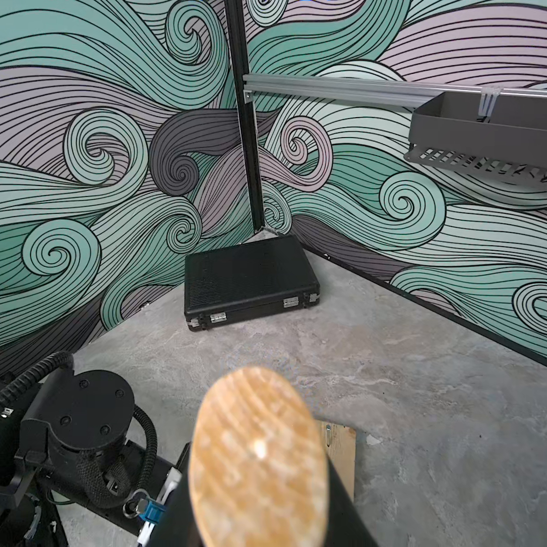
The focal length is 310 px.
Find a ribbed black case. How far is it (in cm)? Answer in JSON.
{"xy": [251, 280], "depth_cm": 71.4}
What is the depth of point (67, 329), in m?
0.708
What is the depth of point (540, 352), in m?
0.580
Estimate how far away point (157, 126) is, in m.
0.685
